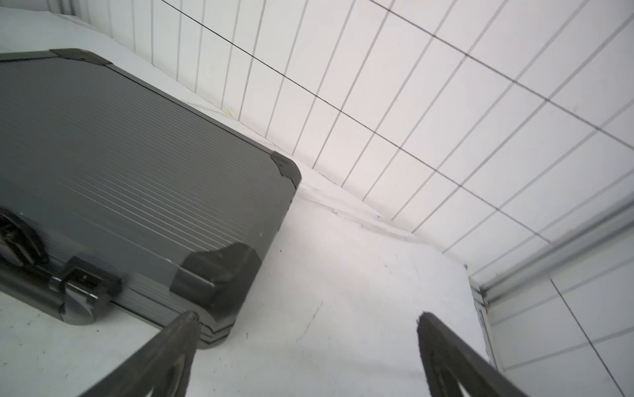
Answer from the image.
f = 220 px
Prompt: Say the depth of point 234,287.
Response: 6.6 inches.

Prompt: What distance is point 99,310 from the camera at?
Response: 6.6 inches.

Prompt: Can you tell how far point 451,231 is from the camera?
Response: 17.7 inches.

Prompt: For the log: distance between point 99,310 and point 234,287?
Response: 4.1 inches.

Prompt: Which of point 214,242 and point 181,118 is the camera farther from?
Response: Point 181,118.

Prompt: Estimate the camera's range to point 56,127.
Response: 7.7 inches.

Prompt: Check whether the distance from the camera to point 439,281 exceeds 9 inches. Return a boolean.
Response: True

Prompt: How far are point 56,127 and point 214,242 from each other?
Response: 6.8 inches.

